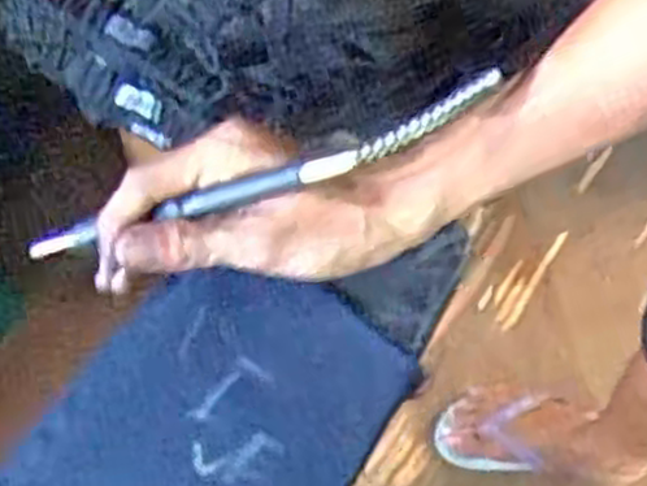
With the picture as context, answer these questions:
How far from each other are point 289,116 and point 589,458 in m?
0.69

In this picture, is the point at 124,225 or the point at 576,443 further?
the point at 576,443

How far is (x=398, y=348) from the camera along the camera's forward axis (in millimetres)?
484

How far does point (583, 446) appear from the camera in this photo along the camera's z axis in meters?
1.29

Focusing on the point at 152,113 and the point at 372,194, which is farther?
the point at 152,113

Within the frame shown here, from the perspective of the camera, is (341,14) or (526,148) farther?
(341,14)

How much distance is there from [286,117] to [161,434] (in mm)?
423

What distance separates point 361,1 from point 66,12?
0.30m

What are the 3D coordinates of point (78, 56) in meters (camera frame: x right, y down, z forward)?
(-0.235, -0.179, 0.933)

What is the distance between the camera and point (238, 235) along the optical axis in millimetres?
446

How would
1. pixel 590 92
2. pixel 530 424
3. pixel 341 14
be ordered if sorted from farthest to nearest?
pixel 530 424 > pixel 341 14 > pixel 590 92

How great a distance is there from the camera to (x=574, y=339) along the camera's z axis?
56.86 inches

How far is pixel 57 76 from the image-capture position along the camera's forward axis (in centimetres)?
98.8

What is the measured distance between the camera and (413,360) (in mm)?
483

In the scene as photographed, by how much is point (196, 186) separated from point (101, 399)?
0.372 ft

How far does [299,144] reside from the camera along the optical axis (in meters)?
0.87

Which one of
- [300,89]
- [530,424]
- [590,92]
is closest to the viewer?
[590,92]

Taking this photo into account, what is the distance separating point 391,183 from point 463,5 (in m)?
0.38

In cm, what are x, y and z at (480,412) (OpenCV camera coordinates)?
(20.2, 21.8, 131.6)

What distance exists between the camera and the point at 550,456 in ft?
4.25

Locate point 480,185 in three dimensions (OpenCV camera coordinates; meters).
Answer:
(0.072, -0.027, 0.458)

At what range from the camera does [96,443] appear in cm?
46.8

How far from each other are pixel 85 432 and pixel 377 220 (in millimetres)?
170
